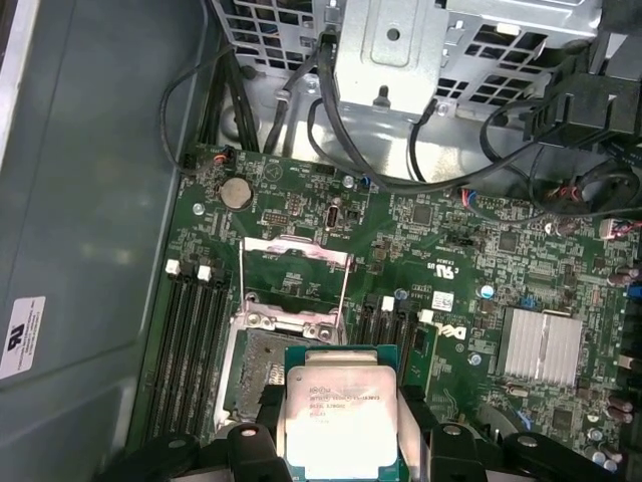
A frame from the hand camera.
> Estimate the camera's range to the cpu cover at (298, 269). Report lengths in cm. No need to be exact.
26
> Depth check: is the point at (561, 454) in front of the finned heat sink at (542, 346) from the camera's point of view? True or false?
True.
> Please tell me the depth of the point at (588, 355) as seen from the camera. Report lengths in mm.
253
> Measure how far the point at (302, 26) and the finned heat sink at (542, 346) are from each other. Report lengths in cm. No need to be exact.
24
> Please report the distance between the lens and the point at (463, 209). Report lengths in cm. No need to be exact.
26
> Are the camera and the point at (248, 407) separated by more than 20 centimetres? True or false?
True.
